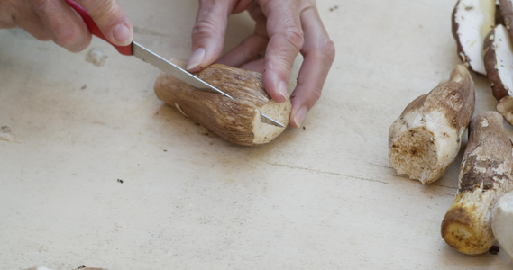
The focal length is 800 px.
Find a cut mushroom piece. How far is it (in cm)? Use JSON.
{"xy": [226, 109], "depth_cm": 43.8}
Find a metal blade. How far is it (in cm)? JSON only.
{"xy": [184, 76], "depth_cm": 44.8}
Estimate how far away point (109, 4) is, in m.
0.429
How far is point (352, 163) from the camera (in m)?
0.454
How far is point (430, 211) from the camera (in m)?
0.429
